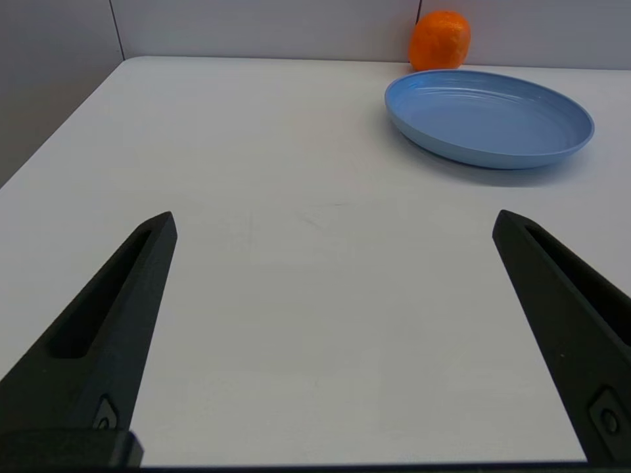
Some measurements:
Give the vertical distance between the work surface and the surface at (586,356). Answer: Its height is 129 mm.
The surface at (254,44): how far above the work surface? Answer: It's 18 mm up.
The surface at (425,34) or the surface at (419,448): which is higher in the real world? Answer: It's the surface at (425,34).
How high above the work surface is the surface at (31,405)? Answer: It's 138 mm up.
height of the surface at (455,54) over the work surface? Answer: It's 35 mm up.
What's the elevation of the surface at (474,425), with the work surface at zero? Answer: It's 0 mm up.
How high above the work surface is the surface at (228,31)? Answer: Its height is 34 mm.
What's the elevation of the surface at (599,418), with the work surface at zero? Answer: Its height is 124 mm.
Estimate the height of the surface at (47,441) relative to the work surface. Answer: It's 140 mm up.
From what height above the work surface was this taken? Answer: The camera is at 199 mm.
